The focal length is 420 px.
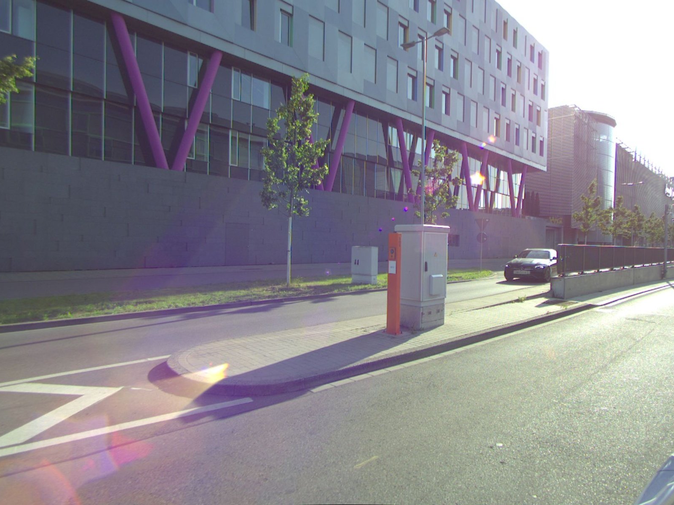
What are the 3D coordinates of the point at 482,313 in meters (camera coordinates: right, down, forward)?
(3.09, 1.25, 8.83)

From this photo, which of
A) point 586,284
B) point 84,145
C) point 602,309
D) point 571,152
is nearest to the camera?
point 602,309

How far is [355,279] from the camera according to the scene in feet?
55.4

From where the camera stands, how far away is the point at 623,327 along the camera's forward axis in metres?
8.12

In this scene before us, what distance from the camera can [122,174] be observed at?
2022cm

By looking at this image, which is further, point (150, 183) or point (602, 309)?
point (150, 183)

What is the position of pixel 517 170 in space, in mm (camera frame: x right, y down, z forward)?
(24357, -10703, 55560)

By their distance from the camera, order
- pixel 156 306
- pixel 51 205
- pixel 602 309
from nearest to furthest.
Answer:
pixel 156 306, pixel 602 309, pixel 51 205

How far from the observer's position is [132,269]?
775 inches

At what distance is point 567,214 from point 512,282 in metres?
57.6

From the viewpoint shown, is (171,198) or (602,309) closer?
(602,309)

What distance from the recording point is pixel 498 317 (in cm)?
844

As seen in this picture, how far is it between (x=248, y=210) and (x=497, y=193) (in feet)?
122

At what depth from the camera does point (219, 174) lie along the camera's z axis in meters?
24.7

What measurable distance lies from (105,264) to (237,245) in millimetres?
6964

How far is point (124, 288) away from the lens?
44.5 ft

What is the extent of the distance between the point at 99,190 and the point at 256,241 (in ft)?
28.6

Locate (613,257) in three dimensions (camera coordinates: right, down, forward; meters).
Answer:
(11.69, 0.19, 17.37)

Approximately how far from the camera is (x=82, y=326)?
7.81 meters

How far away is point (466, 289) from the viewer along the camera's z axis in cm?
1430

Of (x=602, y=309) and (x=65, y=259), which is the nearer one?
(x=602, y=309)

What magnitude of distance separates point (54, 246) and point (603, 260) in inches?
903

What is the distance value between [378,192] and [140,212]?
64.2 ft
